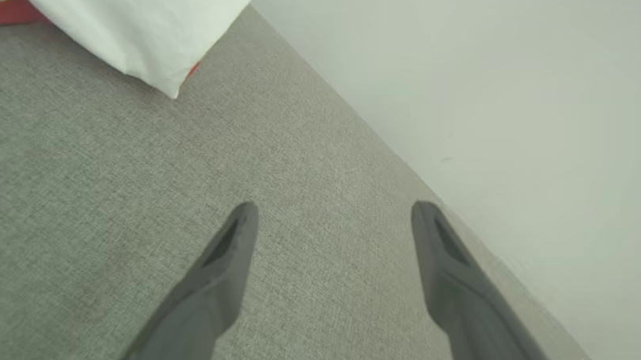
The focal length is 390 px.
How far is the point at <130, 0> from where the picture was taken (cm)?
17.7
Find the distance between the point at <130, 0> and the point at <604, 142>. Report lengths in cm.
67.9
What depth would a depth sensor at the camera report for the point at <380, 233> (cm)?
30.5
